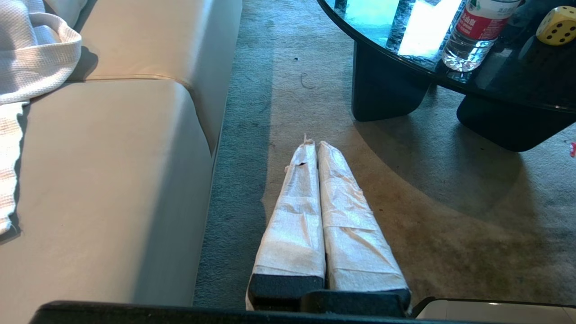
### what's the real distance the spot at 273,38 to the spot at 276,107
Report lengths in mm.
I'd say 442mm.

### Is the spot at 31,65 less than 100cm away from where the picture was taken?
Yes

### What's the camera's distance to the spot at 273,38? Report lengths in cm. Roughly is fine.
It's about 132cm away.

